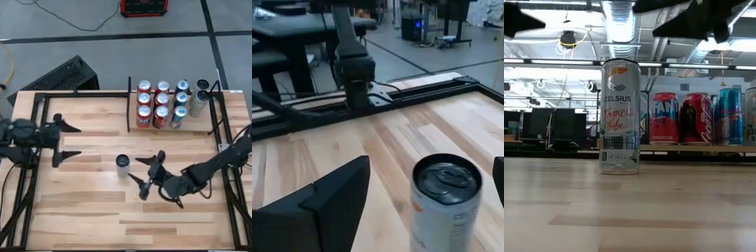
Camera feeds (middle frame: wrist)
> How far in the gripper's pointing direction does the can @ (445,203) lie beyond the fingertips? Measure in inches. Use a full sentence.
In the pointing direction, the distance still to close between the jaws and the can @ (445,203) is 1.2 in.
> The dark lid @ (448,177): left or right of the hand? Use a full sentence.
The dark lid @ (448,177) is positioned to the gripper's right.
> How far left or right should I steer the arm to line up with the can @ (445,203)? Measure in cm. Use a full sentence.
Measured sideways from the fingers, the position of the can @ (445,203) is 1.2 cm right.
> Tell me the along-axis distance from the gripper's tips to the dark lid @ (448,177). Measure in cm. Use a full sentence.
Counting only the direction the gripper points, the dark lid @ (448,177) is ahead of the jaw tips by 5.0 cm.
